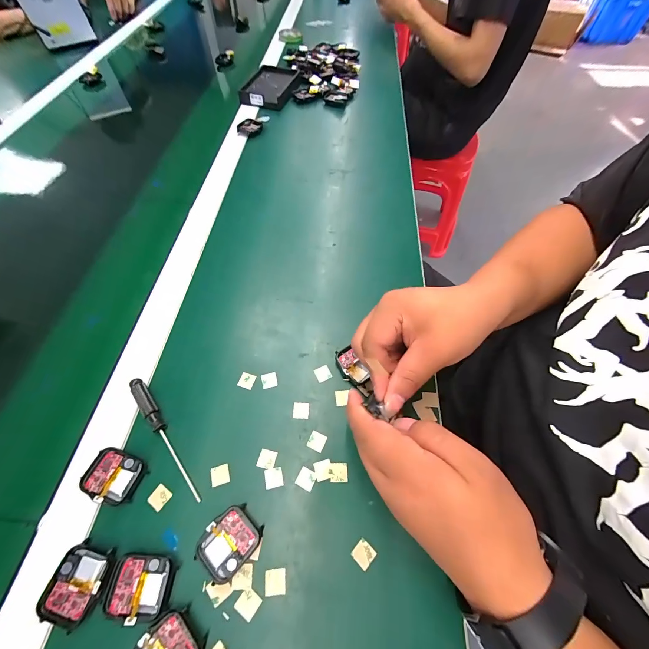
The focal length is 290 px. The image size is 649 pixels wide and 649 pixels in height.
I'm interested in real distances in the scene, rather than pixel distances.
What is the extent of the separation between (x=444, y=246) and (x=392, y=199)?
3.206 ft

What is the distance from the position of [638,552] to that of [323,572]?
205mm

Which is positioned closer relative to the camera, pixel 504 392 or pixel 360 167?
pixel 504 392

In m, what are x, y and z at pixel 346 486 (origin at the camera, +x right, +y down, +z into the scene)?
(0.020, 0.144, 0.255)

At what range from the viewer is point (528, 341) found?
0.947 ft

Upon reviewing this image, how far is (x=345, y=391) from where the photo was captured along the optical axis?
0.297 meters

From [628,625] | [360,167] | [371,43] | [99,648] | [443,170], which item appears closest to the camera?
[628,625]

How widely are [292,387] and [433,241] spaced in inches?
47.72

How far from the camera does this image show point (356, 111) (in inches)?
24.02

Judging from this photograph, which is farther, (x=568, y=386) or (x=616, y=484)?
(x=568, y=386)

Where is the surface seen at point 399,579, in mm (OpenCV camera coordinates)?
(58, 197, 222)

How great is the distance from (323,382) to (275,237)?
30.4 centimetres

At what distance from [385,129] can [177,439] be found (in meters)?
0.667

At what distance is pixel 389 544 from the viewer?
0.766ft

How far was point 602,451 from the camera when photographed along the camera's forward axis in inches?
8.12

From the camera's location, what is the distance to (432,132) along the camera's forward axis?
93.4 centimetres

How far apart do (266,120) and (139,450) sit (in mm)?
580

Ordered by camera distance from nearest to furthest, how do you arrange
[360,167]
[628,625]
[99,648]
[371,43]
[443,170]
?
[628,625]
[99,648]
[360,167]
[371,43]
[443,170]

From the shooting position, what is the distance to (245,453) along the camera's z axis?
0.267 meters

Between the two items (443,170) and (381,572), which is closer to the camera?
(381,572)

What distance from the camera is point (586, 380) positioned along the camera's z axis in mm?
223

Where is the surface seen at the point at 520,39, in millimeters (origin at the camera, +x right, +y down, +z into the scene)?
(500, -727, 733)

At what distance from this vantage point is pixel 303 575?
22.4 cm
